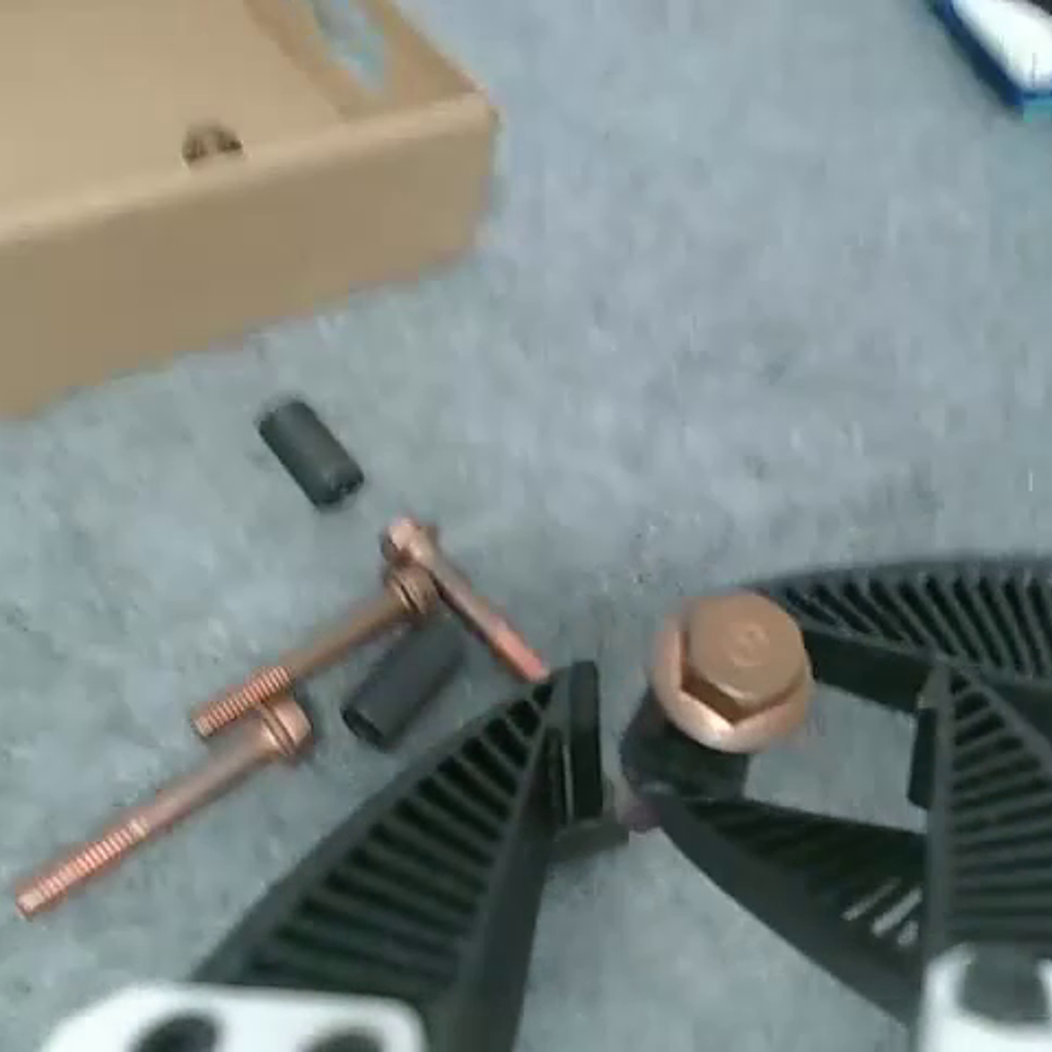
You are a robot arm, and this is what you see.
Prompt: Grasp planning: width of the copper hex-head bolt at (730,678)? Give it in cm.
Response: Approx. 2.1 cm.

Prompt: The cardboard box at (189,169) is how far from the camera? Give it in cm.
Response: Approx. 27.7 cm.

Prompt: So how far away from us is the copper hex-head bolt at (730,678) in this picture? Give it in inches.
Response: Approx. 4.9 in.

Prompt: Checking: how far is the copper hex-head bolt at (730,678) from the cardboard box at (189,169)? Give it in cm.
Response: Approx. 23.9 cm.

